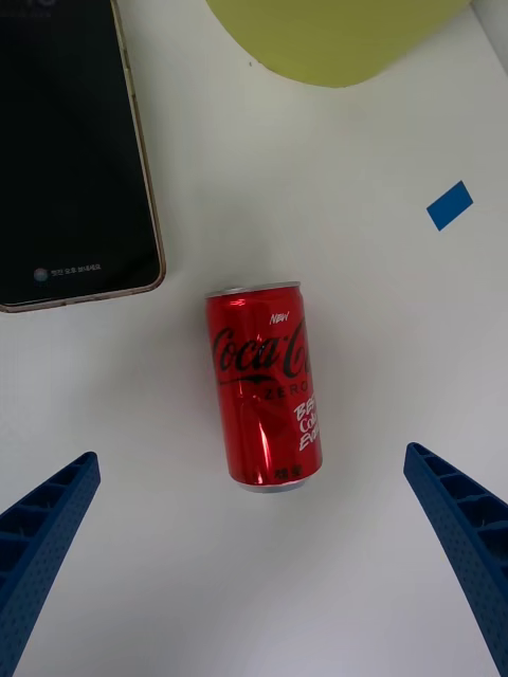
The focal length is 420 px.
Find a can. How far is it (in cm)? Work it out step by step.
Position in the image: (262, 386)
Endpoints: (252, 289), (278, 486)
Span in the image = √((278 − 252)² + (486 − 289)²) = 199 px
Physical span ≈ 9.9 cm
Depth = focal length × physical span / span in the image = 420 × 9.9 / 199 = 20.9 cm
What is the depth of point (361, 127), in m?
0.270
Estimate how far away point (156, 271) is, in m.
0.198
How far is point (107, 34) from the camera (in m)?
0.187
